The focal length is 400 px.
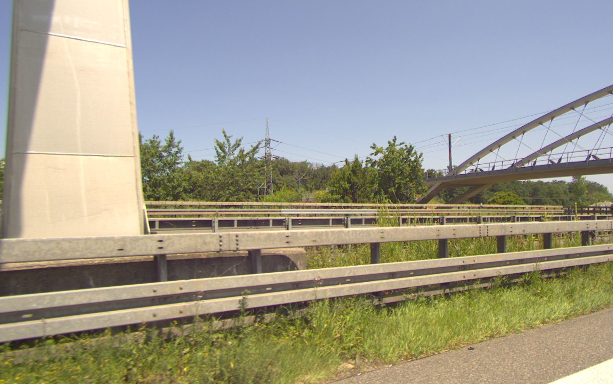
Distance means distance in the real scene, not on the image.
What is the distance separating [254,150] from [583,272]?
2391 cm

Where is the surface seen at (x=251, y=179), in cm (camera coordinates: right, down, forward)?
(-411, -89, 3006)

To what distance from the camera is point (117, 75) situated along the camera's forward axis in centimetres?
423

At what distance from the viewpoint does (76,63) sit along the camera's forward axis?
13.2 ft

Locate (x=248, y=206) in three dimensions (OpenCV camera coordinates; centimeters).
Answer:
(-353, 86, 2435)

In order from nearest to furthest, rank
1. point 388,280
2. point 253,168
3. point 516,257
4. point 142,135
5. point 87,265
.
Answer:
point 87,265, point 388,280, point 516,257, point 142,135, point 253,168

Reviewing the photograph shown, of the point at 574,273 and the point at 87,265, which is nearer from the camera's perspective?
the point at 87,265

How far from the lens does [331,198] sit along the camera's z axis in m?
30.4

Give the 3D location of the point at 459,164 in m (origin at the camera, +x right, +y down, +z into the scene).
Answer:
(23.27, -4.05, 61.72)

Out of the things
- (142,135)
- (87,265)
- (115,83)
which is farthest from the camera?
(142,135)

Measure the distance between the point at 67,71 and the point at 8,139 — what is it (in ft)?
2.70

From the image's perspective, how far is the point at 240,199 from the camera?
2429 cm

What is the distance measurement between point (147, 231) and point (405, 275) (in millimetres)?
3005

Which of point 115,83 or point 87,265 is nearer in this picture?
point 87,265

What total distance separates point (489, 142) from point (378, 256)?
184 feet

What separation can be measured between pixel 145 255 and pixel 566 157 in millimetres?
49625

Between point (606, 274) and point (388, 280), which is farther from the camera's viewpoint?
point (606, 274)

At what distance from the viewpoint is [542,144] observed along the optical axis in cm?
5910

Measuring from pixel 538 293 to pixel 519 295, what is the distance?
454mm

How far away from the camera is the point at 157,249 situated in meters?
3.62

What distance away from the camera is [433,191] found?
229 feet

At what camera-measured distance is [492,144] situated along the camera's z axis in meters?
56.4

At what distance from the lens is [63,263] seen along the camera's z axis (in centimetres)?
343
